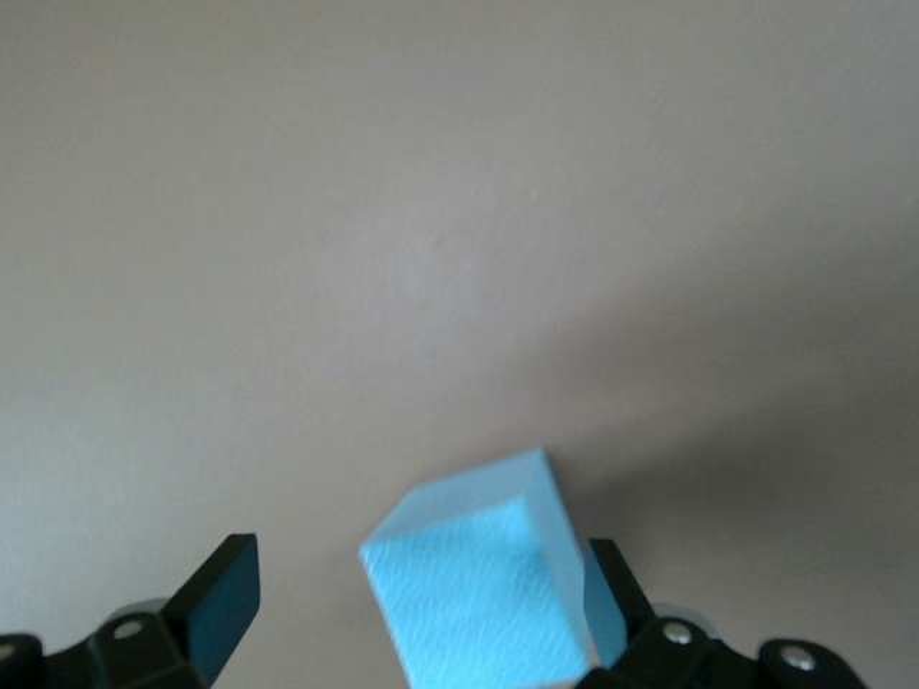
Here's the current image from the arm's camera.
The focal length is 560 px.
In gripper terms, how much left/right and up/down until the tool tip points at the sky-blue block? [millimetres]
14mm to the right, 7mm down
For this image, determine the depth of the sky-blue block. [millimetres]
around 169mm
